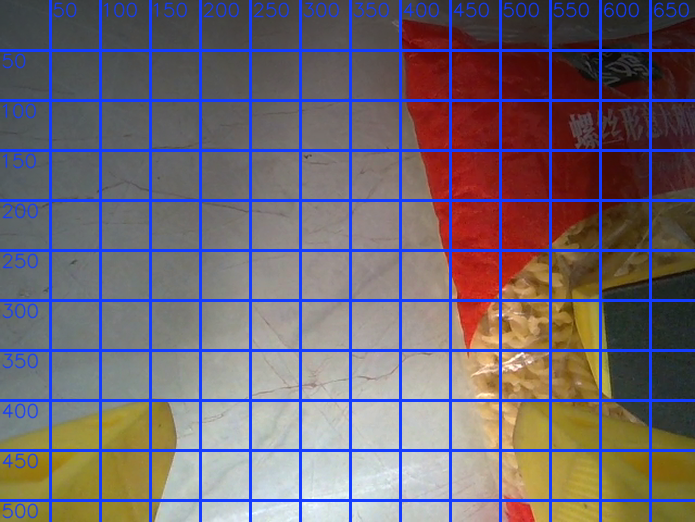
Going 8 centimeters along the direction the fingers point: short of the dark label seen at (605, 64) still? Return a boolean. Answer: True
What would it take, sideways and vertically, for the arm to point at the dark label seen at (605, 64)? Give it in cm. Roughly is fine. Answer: right 11, up 7
